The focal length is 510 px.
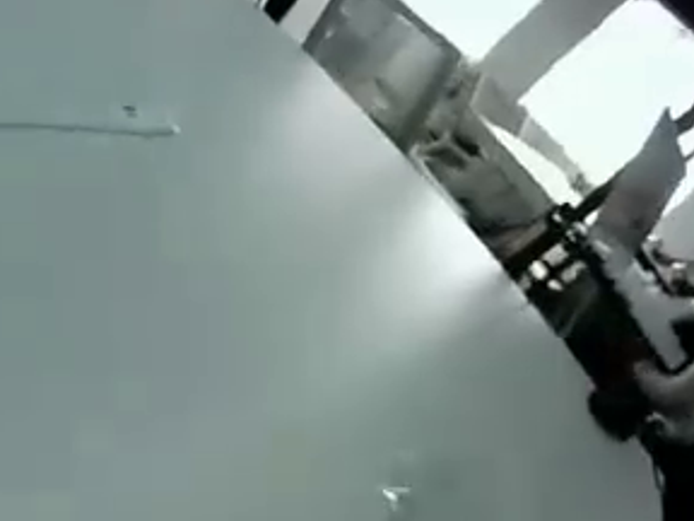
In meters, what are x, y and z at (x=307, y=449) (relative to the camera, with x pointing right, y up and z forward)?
(-0.022, -0.095, 0.246)

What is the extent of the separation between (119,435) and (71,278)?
0.275 ft

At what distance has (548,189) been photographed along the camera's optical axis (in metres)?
1.969

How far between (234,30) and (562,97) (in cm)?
404.1

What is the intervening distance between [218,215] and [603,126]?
428.9 cm

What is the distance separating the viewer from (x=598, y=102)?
384.4 centimetres

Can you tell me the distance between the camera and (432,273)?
0.509m

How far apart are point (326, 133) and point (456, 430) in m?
0.388

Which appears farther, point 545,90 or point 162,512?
point 545,90

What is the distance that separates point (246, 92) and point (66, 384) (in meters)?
0.415

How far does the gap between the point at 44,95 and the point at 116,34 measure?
0.546 feet

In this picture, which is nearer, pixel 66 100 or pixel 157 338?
pixel 157 338

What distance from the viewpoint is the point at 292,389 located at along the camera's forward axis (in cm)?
27.2

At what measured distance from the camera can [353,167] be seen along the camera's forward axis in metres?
0.572

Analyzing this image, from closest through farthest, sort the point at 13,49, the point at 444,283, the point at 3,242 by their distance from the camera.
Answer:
the point at 3,242
the point at 13,49
the point at 444,283

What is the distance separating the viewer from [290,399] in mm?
265

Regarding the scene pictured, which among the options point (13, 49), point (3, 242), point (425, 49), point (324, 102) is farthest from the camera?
point (425, 49)

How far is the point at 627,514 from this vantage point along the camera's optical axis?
414 mm

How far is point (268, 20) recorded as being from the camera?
0.853 metres

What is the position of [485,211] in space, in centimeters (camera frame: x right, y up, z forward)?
(57.8, 21.3, 208.9)

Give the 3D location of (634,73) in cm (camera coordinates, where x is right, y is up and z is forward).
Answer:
(239.3, 168.1, 366.3)

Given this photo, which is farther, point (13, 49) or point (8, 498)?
point (13, 49)

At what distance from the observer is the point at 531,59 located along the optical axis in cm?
412.7
